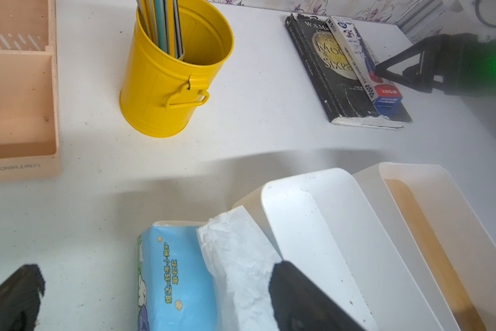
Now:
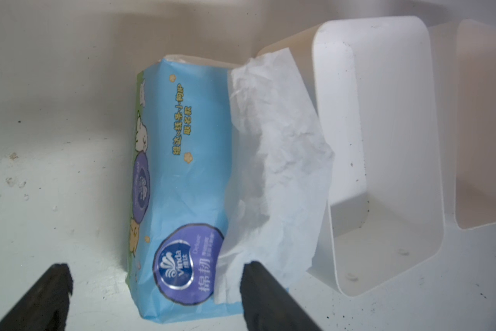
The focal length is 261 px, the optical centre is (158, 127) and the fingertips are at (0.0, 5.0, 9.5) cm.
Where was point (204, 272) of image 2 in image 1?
out of view
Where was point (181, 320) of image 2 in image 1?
out of view
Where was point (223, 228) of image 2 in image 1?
out of view
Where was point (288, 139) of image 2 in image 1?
[253, 278]
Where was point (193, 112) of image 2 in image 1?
[178, 264]
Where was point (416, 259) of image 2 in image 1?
out of view
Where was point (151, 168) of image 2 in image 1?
[150, 319]
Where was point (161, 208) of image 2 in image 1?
out of view
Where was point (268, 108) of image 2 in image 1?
[228, 254]
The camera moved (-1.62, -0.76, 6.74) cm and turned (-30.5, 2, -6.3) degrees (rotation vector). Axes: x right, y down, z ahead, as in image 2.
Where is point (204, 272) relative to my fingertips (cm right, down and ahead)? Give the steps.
In image 1: out of view, so can't triangulate
Depth by eye ≈ 14.7 cm
Right of the camera ≈ 2.6 cm
Down from the camera ≈ 7.7 cm
Offset = (right, down, depth) − fingertips = (2.6, 7.7, 14.7) − (0.0, 5.0, 9.5) = (2.6, 2.7, 5.2) cm
Is that point where the fingertips would close? no
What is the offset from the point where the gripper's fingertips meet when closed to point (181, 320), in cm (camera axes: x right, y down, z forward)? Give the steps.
In image 1: out of view, so can't triangulate
Depth by eye ≈ 14.5 cm
Right of the camera ≈ 1.3 cm
Down from the camera ≈ 10.1 cm
Offset = (right, down, depth) − fingertips = (1.3, 10.1, 14.5) − (0.0, 5.0, 9.5) = (1.3, 5.1, 5.0) cm
Is that point where the fingertips would close? no
